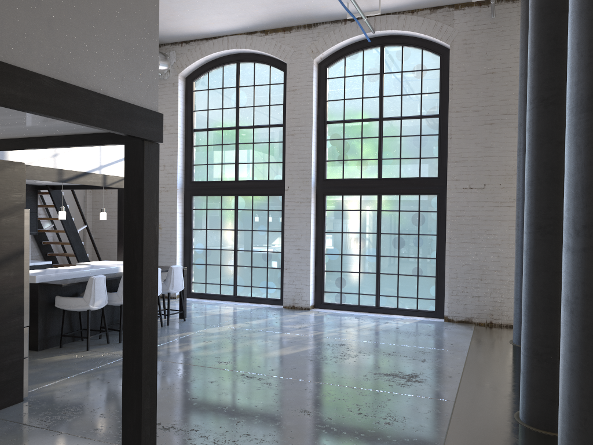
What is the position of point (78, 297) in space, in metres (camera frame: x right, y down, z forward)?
(-2.90, 0.89, 6.83)

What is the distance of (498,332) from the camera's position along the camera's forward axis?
7997 mm

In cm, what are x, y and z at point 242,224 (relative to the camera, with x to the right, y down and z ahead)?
(-111, -12, 1064)

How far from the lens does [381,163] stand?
9.54 meters

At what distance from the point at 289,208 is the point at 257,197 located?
92 centimetres

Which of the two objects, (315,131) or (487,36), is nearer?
(487,36)

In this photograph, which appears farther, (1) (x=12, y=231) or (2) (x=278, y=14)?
(2) (x=278, y=14)

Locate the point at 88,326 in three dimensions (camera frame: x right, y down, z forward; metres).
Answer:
(-2.66, 1.23, 6.57)

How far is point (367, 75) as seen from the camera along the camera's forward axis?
31.6 ft

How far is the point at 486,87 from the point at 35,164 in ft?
23.2

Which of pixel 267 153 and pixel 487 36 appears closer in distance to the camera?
pixel 487 36

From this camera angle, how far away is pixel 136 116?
10.4ft

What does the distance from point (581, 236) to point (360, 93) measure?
861cm

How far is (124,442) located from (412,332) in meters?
5.40

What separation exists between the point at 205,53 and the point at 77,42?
326 inches

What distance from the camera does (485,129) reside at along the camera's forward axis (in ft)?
28.1

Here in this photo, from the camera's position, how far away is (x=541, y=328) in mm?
4227

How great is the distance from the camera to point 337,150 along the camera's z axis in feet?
32.4

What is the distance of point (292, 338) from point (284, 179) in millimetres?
3827

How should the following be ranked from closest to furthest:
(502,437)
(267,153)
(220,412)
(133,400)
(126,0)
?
(126,0), (133,400), (502,437), (220,412), (267,153)

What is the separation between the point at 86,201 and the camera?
11569 millimetres

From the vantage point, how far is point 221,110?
10800mm

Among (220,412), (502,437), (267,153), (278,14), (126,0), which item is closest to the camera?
(126,0)
